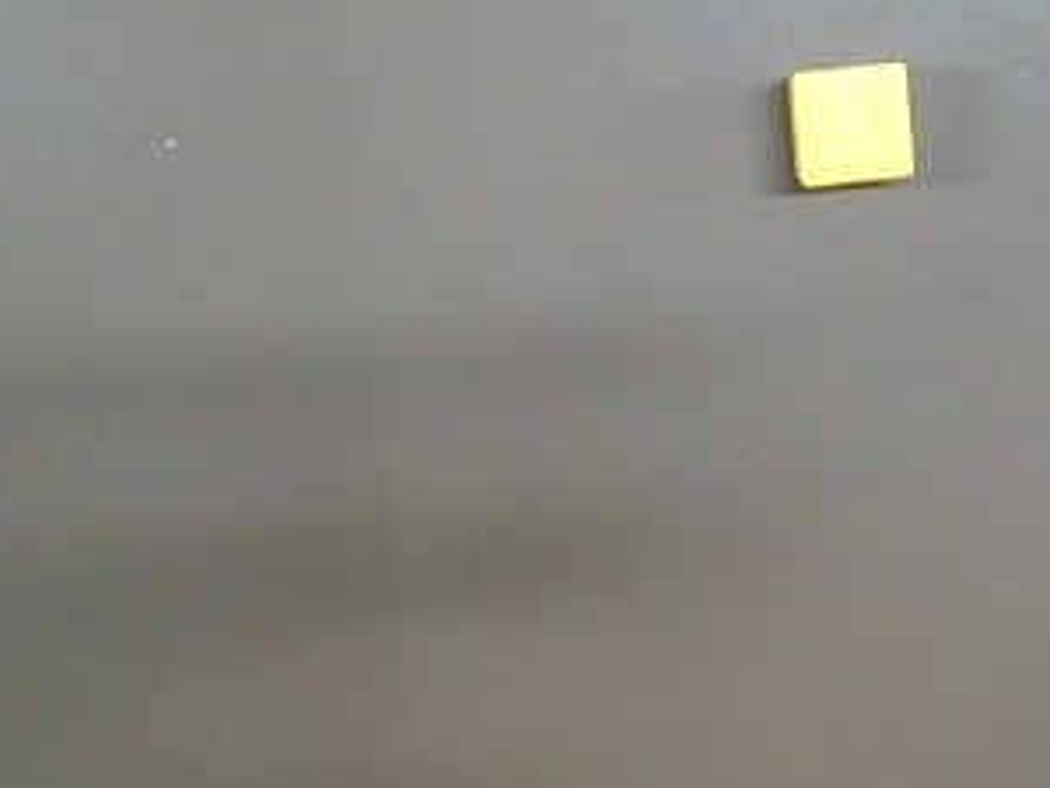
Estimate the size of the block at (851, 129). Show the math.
Real span ≈ 5.2 cm
Endpoints: (847, 66), (856, 185)
Apparent span = √((856 - 847)² + (185 - 66)²) = 119 px
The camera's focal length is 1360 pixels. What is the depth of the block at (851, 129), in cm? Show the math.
Distance from the camera = focal length × real span / apparent span = 1360 × 5.2 / 119 = 59.4 cm
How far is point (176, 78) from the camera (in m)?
0.643
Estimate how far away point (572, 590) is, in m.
0.685
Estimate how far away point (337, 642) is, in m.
0.693
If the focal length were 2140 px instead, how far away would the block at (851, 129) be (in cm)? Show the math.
Distance from the camera = focal length × real span / apparent span = 2140 × 5.2 / 119 = 93.5 cm
